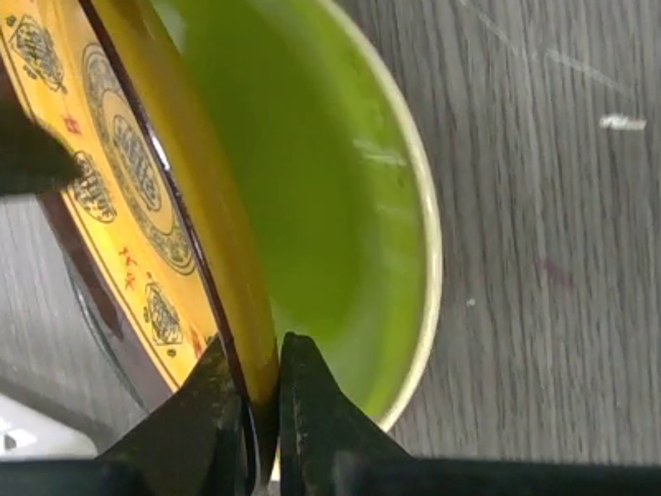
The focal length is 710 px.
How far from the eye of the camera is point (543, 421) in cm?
17.4

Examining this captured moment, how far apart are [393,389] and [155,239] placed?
6.4cm

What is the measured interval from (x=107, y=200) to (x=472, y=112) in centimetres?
9.1

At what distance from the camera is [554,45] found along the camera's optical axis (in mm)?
153

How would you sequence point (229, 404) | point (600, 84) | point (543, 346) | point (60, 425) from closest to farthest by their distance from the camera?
point (229, 404)
point (600, 84)
point (543, 346)
point (60, 425)

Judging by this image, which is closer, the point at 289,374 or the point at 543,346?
the point at 289,374

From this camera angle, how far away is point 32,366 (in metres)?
0.32

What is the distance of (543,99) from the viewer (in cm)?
15.7

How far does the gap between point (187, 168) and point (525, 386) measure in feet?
0.36

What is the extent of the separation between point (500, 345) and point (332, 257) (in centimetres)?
4.6

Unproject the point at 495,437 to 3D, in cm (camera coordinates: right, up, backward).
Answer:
(4.1, -4.8, -18.3)

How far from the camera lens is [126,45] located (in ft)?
0.32

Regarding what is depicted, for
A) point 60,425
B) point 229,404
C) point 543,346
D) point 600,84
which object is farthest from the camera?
point 60,425

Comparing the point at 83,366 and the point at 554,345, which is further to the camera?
the point at 83,366

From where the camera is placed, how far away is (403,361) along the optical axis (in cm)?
16.3

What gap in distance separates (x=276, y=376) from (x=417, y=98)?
88 millimetres

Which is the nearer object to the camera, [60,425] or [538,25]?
[538,25]

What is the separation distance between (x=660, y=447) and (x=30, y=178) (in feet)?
0.46

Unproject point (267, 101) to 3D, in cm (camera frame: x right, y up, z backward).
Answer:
(-1.6, 3.6, -17.7)

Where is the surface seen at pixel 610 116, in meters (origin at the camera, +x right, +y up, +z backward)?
(0.056, 0.027, -0.150)

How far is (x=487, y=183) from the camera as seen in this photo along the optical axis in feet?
0.55

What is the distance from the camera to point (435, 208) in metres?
0.16

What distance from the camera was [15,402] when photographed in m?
0.31
